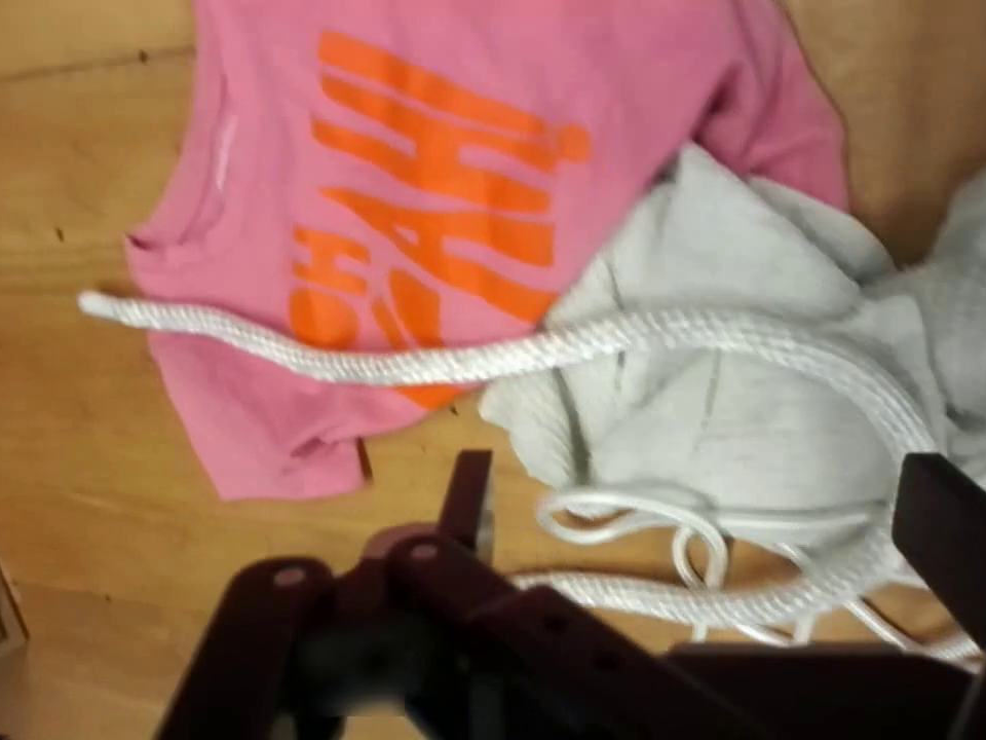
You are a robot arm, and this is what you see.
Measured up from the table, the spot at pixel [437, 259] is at 3 centimetres.
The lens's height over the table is 28 centimetres.
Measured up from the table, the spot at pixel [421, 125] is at 3 centimetres.
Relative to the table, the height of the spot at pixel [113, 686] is 0 centimetres.
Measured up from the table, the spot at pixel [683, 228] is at 4 centimetres.
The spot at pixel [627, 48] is 4 centimetres above the table.
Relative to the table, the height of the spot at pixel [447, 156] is 3 centimetres.
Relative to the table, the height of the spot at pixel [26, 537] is 0 centimetres.
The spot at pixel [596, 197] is 4 centimetres above the table.
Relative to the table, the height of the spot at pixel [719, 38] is 4 centimetres.
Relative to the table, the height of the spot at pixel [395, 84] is 3 centimetres.
